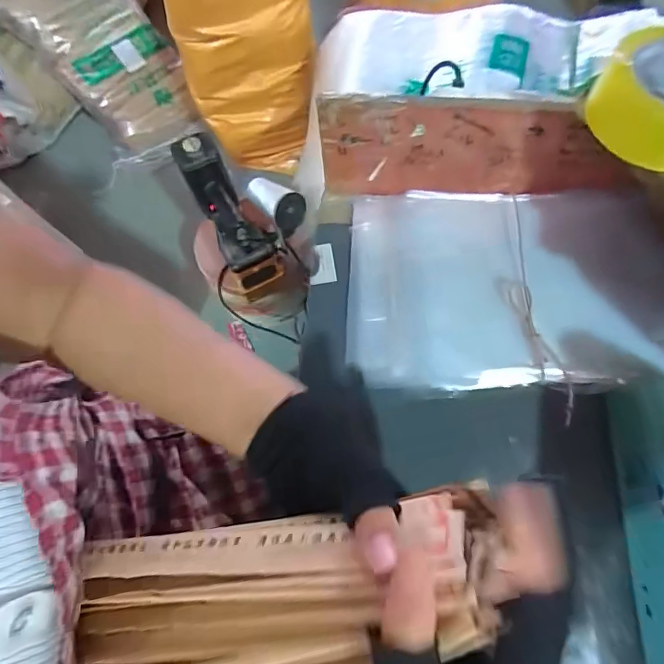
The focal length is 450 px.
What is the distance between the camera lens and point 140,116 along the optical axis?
116.8cm

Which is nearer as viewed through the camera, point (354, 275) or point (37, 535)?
point (37, 535)

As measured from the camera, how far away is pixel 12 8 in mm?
1083

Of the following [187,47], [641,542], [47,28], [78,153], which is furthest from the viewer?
[78,153]

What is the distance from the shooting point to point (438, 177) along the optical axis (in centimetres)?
48.4

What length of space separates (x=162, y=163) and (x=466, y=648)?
122.3 cm

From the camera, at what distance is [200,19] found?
0.858m

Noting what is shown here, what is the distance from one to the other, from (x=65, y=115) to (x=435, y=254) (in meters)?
1.166

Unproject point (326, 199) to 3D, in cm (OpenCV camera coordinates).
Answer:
(-0.4, -16.0, 53.0)

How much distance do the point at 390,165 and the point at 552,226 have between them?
0.191 metres

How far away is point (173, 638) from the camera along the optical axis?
0.251 meters

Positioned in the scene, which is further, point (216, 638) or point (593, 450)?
point (593, 450)

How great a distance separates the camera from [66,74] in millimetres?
1131

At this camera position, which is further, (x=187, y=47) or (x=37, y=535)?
(x=187, y=47)

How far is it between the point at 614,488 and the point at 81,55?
4.608ft

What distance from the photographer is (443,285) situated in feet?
1.491

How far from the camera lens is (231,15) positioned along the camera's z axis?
2.752 feet

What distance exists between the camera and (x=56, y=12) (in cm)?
115.5

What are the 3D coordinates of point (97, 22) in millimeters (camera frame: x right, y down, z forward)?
(-569, -765, 1131)

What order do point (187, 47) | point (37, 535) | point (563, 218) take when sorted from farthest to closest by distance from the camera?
point (187, 47), point (563, 218), point (37, 535)

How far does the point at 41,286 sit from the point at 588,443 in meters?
0.444

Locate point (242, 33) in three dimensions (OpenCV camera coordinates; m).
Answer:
(-0.175, -0.603, 0.900)

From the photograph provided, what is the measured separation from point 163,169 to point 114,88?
0.233 m
